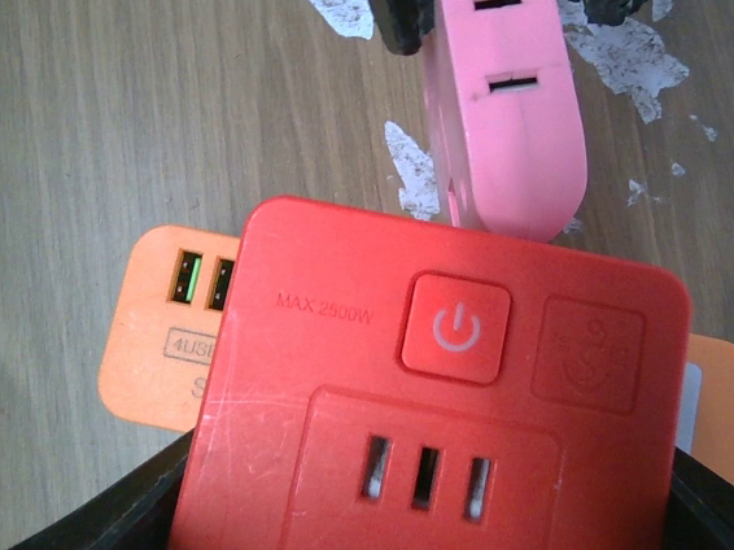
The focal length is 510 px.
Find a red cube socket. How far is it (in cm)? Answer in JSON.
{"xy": [440, 400], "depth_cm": 6.1}
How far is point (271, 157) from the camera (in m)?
0.161
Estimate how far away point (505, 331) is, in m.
0.062
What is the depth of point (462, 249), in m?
0.064
